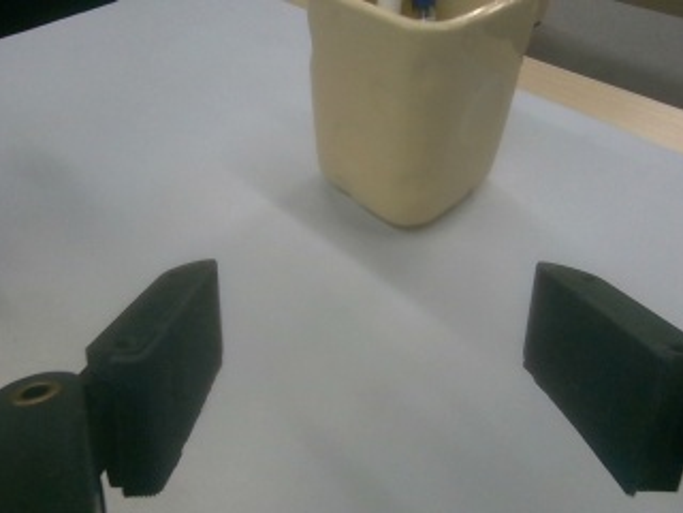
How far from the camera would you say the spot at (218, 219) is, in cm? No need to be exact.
26

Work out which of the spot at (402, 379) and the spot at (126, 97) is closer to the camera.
spot at (402, 379)

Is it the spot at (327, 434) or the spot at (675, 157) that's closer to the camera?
spot at (327, 434)

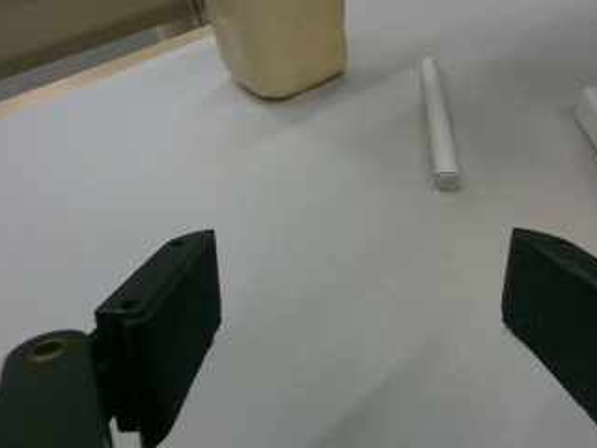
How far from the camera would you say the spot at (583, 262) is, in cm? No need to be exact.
8

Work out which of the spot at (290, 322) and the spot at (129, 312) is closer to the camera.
spot at (129, 312)

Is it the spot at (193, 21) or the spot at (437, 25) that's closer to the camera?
spot at (437, 25)

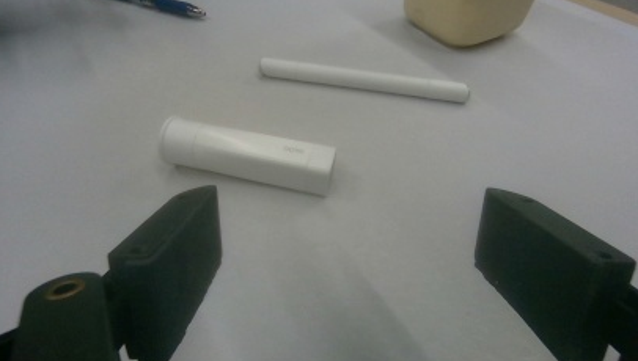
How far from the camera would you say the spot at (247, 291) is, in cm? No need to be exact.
15

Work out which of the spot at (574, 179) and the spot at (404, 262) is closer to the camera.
spot at (404, 262)

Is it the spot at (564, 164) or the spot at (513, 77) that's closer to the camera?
spot at (564, 164)

